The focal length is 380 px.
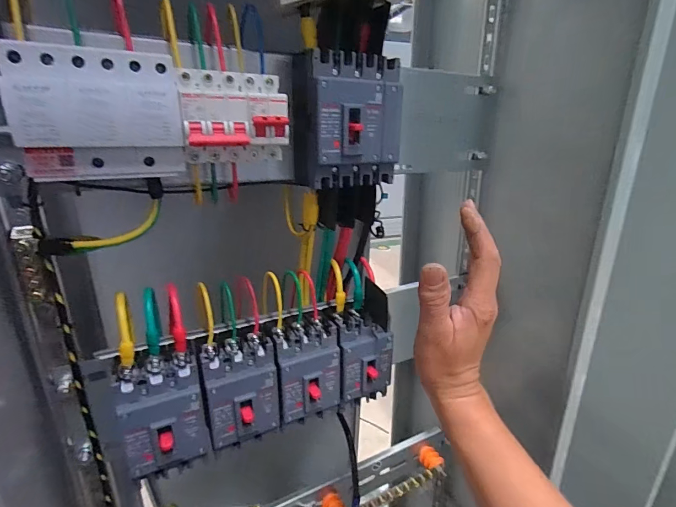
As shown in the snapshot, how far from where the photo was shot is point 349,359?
47.0 centimetres

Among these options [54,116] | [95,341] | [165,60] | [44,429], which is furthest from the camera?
[95,341]

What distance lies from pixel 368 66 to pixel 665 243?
1.609 feet

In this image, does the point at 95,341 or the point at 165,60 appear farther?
the point at 95,341

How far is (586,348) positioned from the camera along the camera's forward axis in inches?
18.00

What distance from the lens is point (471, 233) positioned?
32.3 centimetres

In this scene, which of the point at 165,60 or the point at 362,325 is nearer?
the point at 165,60

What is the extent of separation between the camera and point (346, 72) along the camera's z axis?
0.380 m

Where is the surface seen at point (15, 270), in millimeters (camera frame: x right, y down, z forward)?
(-291, 15, 360)

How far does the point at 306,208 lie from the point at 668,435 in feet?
2.074

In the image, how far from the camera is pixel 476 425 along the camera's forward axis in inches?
12.51

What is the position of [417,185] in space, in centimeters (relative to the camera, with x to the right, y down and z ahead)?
(15.0, -12.7, 70.3)

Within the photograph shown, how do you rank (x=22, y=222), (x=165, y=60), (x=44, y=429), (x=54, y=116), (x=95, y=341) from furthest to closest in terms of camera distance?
(x=95, y=341), (x=44, y=429), (x=22, y=222), (x=165, y=60), (x=54, y=116)

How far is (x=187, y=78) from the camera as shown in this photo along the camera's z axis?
32.8cm

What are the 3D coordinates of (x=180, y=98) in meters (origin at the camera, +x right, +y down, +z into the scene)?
(-0.126, -0.124, 0.313)

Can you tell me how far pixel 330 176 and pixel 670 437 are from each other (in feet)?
2.091

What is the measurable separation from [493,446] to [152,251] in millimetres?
527

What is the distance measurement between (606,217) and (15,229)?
22.81 inches

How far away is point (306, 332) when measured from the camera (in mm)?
469

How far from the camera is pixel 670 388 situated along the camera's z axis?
1.750ft

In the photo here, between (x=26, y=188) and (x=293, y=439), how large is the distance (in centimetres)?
80.6

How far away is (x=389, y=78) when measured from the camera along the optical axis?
398 mm

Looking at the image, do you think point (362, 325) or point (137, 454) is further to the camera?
point (362, 325)
